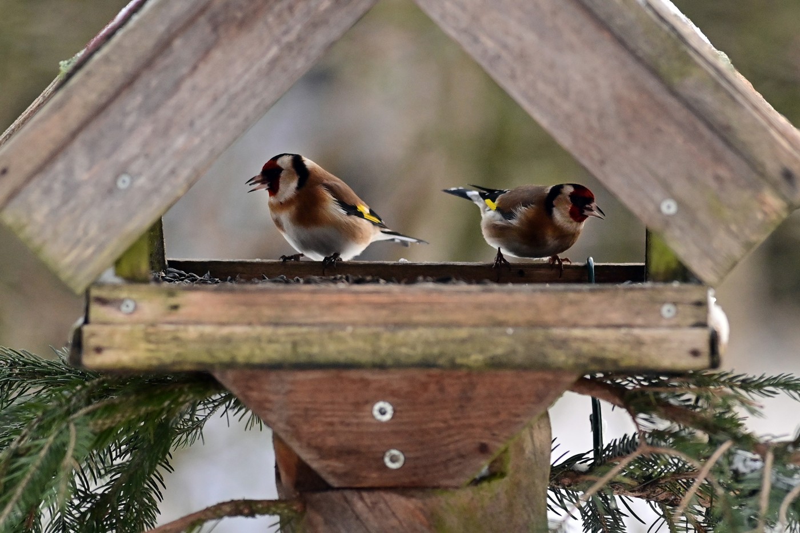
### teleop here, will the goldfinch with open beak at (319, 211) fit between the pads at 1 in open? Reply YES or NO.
NO

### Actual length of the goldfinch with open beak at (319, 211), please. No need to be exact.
around 5 in

